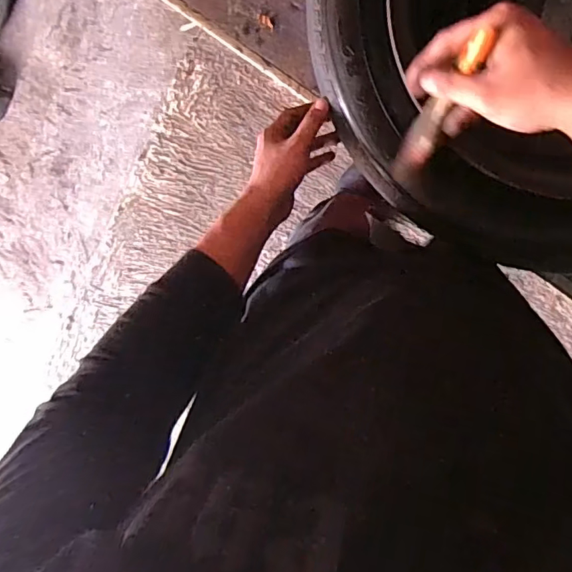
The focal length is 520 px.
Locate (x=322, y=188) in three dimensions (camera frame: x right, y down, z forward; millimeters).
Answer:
(104, -272, 1344)

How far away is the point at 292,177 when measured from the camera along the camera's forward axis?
0.517 meters

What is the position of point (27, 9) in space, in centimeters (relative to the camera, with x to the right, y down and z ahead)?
(-72.4, -79.9, 146.4)

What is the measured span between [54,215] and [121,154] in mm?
316

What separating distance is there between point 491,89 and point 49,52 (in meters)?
1.537

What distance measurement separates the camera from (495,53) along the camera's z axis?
327mm

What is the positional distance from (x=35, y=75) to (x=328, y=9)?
1.371 metres

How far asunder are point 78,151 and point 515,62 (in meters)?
1.503

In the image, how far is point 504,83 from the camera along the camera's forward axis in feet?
1.067

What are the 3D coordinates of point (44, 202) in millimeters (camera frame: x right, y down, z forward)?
(-725, -276, 1656)

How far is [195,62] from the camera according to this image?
1.304 m

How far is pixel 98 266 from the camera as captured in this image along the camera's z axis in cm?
154.5

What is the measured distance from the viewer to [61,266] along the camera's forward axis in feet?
5.507

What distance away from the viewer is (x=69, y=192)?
1.627m

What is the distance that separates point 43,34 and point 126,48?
0.262 meters

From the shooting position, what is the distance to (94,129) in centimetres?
153.9

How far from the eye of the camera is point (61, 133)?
1.579m

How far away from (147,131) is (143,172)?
0.115 meters
